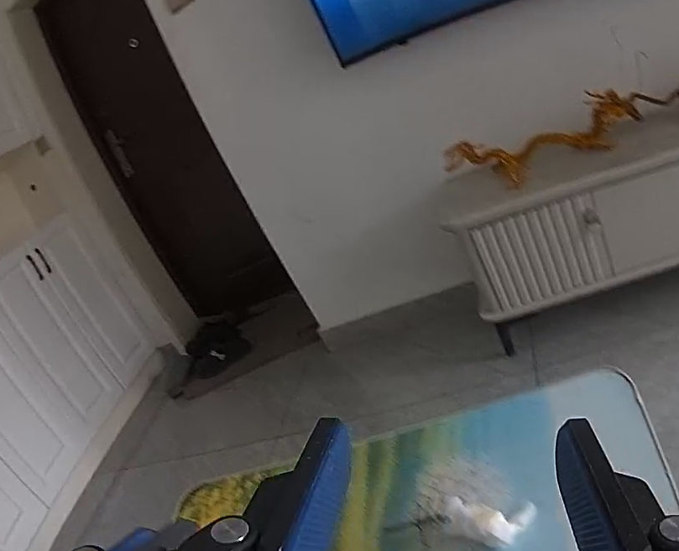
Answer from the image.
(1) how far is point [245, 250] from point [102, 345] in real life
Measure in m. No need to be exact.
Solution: It comes to 0.82m.
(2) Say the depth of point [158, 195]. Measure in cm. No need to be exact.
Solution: It's roughly 241cm from the lens.
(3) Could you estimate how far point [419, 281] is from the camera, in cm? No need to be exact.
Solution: It's 158cm away.
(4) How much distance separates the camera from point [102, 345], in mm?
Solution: About 2228mm from the camera.
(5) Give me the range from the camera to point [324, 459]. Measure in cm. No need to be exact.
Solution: 11cm, roughly.
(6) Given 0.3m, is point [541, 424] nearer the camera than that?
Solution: No
